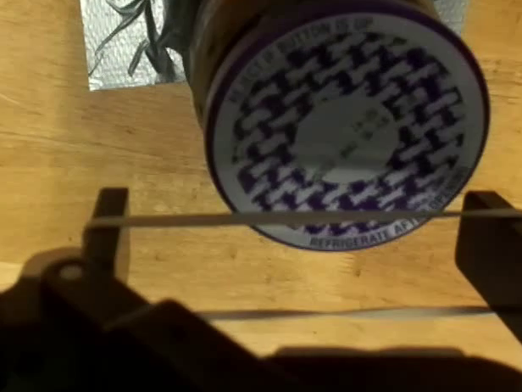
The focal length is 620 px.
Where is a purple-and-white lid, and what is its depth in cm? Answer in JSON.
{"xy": [347, 123], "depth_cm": 14.2}
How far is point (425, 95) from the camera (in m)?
0.139
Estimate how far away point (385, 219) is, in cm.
15.2
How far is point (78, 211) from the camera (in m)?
0.317
